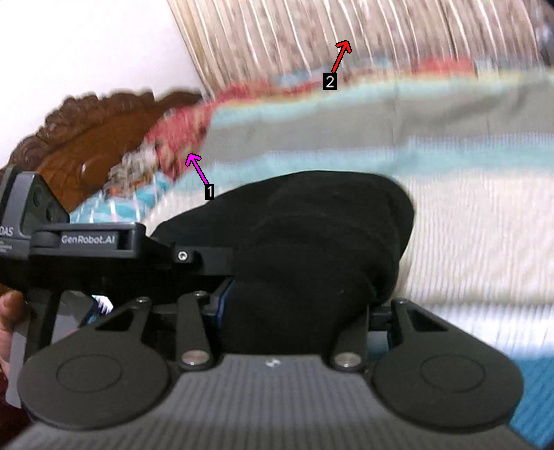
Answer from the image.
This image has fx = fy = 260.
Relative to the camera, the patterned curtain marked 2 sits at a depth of 1.008 m.
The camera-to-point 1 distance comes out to 0.919 m.
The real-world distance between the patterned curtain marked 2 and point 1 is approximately 0.927 m.
